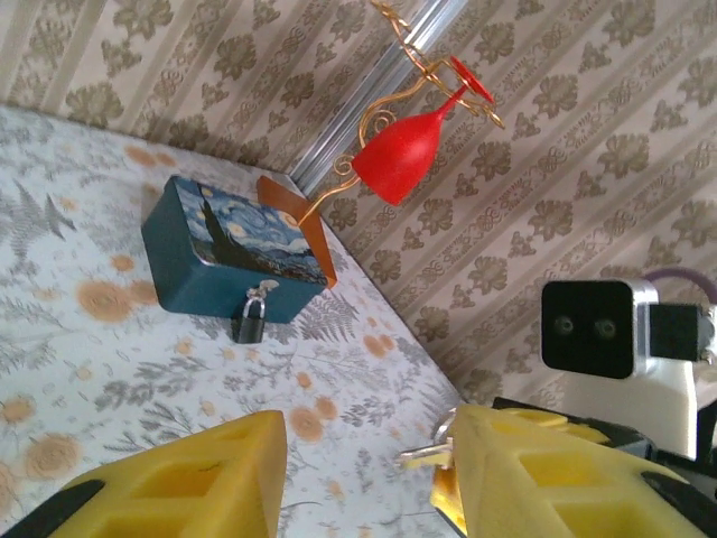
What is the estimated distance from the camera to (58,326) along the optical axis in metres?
0.334

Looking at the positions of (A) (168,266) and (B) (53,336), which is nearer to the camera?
(B) (53,336)

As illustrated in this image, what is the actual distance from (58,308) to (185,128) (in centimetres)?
39.0

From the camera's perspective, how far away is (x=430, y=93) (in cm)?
78.5

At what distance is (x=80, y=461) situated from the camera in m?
0.280

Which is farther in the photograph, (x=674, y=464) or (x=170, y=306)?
(x=170, y=306)

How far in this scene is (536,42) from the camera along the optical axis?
2.286 feet

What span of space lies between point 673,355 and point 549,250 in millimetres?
560

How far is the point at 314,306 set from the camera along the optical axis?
1.982 ft

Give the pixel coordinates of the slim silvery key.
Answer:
(429, 453)

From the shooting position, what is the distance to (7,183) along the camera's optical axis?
1.294ft

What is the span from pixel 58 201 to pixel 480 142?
0.613m

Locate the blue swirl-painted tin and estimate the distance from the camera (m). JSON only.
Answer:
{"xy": [213, 252], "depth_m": 0.404}

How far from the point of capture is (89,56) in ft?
1.604

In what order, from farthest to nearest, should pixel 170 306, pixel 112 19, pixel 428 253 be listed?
pixel 428 253
pixel 112 19
pixel 170 306

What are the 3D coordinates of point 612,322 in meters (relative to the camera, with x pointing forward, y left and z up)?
(0.178, -0.103, -0.022)

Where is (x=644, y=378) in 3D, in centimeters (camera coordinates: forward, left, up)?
(17.7, -11.5, -4.4)

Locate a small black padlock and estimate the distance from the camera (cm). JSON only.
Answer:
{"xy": [253, 318], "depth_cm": 45.4}

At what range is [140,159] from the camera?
1.855ft

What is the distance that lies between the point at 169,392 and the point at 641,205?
2.174ft
